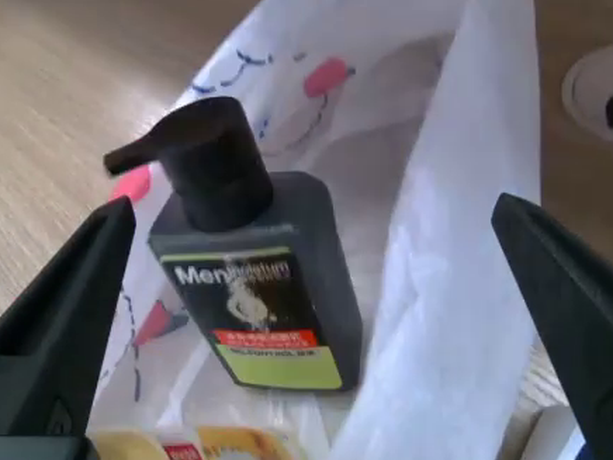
Quick one: depth of the dark pump bottle at pixel 249,286? Round it. -> ~17 cm.
What is the depth value of the small label at pixel 270,348? Round it. -> ~19 cm.
What's the 3D distance the small label at pixel 270,348 to the dark pump bottle at pixel 249,286? Round it. -> ~4 cm.
